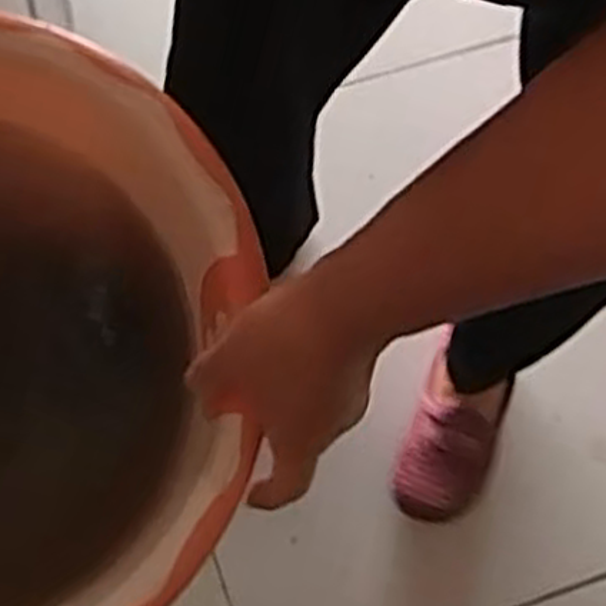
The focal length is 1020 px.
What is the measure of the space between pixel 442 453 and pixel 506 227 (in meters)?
0.736

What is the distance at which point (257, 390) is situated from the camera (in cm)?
47.3

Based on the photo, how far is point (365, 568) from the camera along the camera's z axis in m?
1.058

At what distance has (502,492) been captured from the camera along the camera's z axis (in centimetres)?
115.3

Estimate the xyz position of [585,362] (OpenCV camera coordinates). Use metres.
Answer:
(0.309, 0.066, 1.202)

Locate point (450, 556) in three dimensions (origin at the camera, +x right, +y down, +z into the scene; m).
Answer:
(0.151, 0.267, 1.109)

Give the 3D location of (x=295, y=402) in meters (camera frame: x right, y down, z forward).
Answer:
(-0.005, 0.045, 0.463)

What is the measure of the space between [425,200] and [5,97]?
13.30 inches

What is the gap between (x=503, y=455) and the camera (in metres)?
1.169

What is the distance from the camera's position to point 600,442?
46.93 inches

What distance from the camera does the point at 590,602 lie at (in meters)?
1.245

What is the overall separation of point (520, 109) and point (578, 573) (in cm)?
86.7

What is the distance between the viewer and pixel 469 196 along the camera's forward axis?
385mm

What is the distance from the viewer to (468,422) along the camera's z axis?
1.088 m

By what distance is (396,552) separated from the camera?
108.5 centimetres
